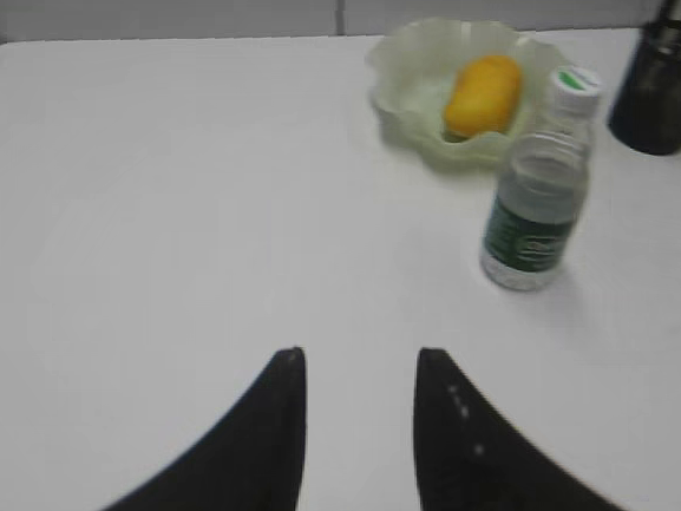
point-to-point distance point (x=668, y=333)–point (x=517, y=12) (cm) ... 46.0
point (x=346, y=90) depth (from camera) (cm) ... 62.3
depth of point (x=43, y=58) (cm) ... 63.5
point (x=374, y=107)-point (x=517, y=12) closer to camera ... point (x=374, y=107)
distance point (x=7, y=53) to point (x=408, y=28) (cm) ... 43.8
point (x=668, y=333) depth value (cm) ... 43.0
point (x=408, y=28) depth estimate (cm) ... 60.6
